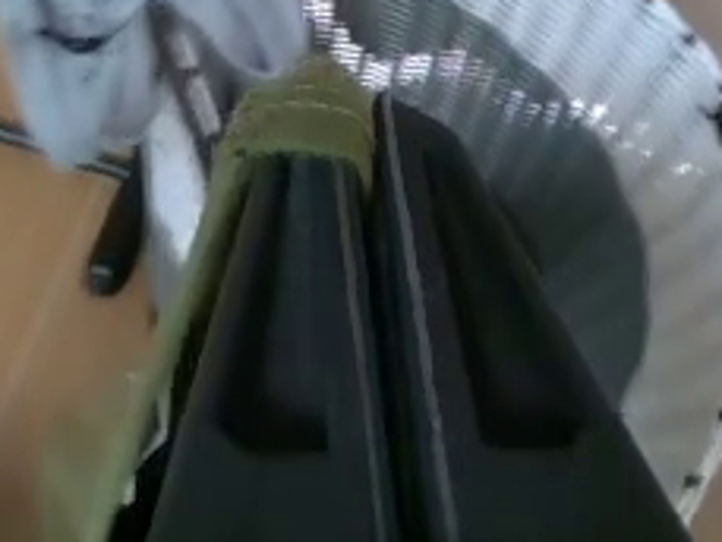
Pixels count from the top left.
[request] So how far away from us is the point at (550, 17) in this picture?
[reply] Around 72.9 centimetres.
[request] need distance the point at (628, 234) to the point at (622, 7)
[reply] Around 15.3 centimetres.
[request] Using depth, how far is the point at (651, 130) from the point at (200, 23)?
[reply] Around 30.9 centimetres.
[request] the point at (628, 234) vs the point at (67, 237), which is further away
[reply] The point at (67, 237).
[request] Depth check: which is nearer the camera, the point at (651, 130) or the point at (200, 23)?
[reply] The point at (200, 23).
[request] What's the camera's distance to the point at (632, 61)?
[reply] Around 67.2 centimetres.
